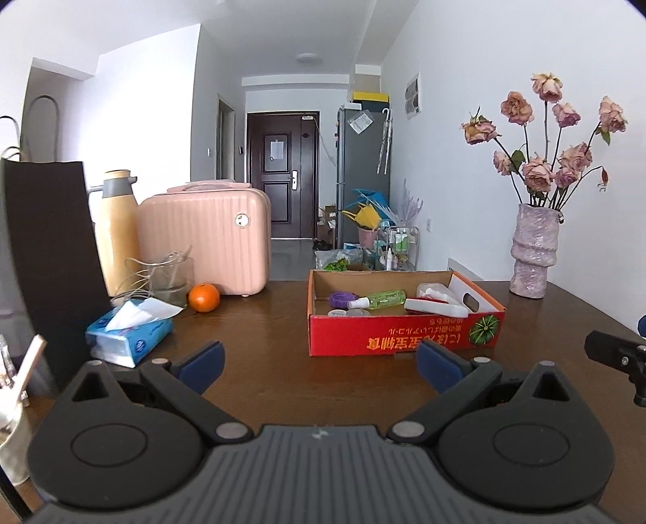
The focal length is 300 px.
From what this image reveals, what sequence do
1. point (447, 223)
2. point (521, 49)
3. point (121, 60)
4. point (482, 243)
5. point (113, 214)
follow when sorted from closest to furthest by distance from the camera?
point (113, 214) → point (521, 49) → point (482, 243) → point (447, 223) → point (121, 60)

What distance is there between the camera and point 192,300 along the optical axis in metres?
0.57

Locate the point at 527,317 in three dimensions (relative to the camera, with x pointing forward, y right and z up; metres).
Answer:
(0.555, 0.462, -0.110)

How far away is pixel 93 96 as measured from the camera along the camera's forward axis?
7.303ft

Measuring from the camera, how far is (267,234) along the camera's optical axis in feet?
2.12

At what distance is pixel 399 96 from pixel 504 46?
1813 mm

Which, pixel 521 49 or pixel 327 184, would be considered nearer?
pixel 521 49

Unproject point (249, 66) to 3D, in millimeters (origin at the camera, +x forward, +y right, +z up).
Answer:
(3510, -1026, 2886)

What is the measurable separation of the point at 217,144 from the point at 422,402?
382.4cm

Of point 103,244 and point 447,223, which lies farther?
point 447,223

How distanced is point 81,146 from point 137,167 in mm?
930

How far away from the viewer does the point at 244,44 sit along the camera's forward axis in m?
2.78

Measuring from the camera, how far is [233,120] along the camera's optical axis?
384.4 centimetres

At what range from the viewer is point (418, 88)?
1977mm

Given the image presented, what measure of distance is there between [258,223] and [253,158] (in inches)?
176.34

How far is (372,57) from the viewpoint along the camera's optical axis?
2973 mm

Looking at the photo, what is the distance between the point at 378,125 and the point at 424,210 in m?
1.37

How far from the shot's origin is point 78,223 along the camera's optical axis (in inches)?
15.31

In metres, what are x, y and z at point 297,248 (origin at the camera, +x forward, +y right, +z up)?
(4.457, -0.350, 0.306)

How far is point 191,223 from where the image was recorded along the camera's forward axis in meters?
0.60

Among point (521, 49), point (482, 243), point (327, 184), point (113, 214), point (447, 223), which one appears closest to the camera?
point (113, 214)

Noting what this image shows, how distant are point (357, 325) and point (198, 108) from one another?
3039 mm

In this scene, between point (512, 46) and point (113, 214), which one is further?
point (512, 46)
